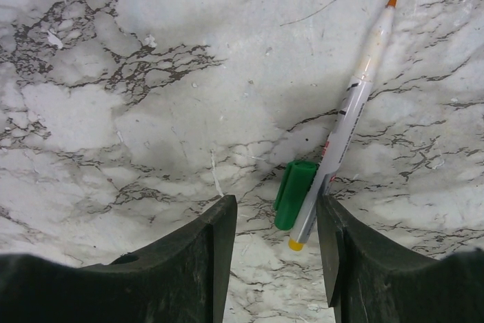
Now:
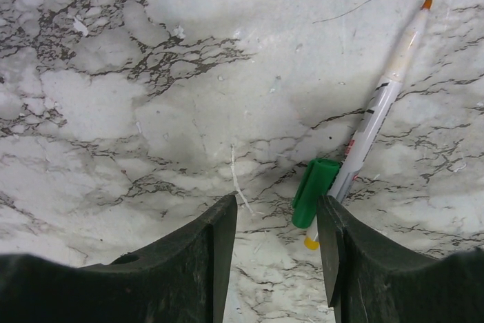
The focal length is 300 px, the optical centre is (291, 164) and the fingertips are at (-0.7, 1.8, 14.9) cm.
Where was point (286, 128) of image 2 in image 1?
[263, 131]
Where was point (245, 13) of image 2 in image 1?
[213, 19]
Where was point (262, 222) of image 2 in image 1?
[247, 225]
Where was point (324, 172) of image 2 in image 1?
[302, 174]
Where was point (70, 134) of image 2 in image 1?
[55, 145]
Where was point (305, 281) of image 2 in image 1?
[293, 281]
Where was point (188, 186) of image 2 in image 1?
[172, 191]
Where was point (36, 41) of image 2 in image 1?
[14, 56]
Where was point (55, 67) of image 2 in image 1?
[34, 81]
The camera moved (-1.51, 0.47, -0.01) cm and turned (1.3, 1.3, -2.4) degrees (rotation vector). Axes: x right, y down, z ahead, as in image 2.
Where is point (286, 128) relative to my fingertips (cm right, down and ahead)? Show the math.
In image 1: (263, 131)
Lens distortion: small
Corrected for the turn = (263, 131) rotated by (-1.3, -1.3, 2.4) degrees = (257, 137)
Disparity in x = 257 - 286 = -29 px
Pixels from centre = 257 - 291 = -34 px
Depth = (focal length · move right - pixels from centre · move ahead) / disparity = (300 · (-1.51) - (-34) · (-0.01)) / (-29) = (-453 - 0.34) / (-29) = -453.34 / (-29) = 15.6 cm
Right of the camera = (x - centre x) · depth / focal length = (286 - 291) · 15.6 / 300 = -0.3 cm
Down from the camera = (y - centre y) · depth / focal length = (128 - 164) · 15.6 / 300 = -1.9 cm
Offset = (right, down, depth) - fingertips = (-0.3, -1.9, 15.6) - (-0.7, 1.8, 14.9) = (0.4, -3.7, 0.7) cm
Would closing now pinch that exact spot? no
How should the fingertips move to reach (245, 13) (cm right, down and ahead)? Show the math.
In image 1: (213, 19)
Lens distortion: small
Corrected for the turn = (213, 19) rotated by (-1.3, -1.3, 2.4) degrees = (213, 23)
Disparity in x = 213 - 245 = -32 px
Pixels from centre = 213 - 291 = -78 px
Depth = (focal length · move right - pixels from centre · move ahead) / disparity = (300 · (-1.51) - (-78) · (-0.01)) / (-32) = (-453 - 0.78) / (-32) = -453.78 / (-32) = 14.2 cm
Right of the camera = (x - centre x) · depth / focal length = (245 - 291) · 14.2 / 300 = -2.2 cm
Down from the camera = (y - centre y) · depth / focal length = (13 - 164) · 14.2 / 300 = -7.1 cm
Offset = (right, down, depth) - fingertips = (-2.2, -7.1, 14.2) - (-0.7, 1.8, 14.9) = (-1.5, -8.9, -0.7) cm
Would closing now pinch that exact spot? no
